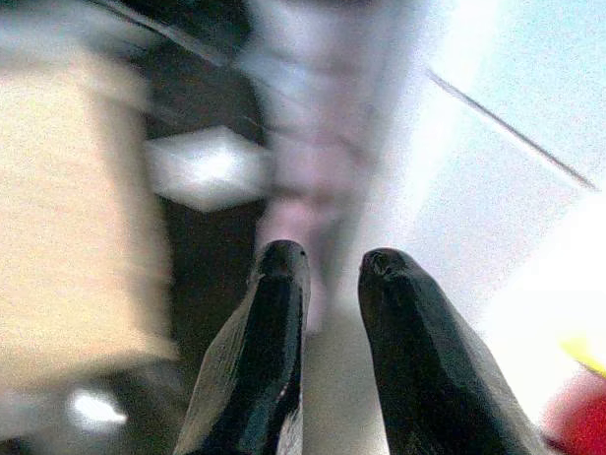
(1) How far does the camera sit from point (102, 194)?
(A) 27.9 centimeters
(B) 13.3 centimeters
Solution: (A) 27.9 centimeters
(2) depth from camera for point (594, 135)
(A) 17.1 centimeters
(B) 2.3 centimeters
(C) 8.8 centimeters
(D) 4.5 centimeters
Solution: (A) 17.1 centimeters
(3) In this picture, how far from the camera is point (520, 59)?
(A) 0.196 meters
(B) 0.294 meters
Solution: (A) 0.196 meters
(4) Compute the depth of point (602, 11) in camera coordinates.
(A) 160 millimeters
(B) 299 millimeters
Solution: (A) 160 millimeters
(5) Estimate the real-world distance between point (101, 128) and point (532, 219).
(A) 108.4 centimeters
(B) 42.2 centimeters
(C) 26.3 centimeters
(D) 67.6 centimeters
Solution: (C) 26.3 centimeters
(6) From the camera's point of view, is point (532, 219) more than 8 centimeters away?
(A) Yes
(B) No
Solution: (A) Yes
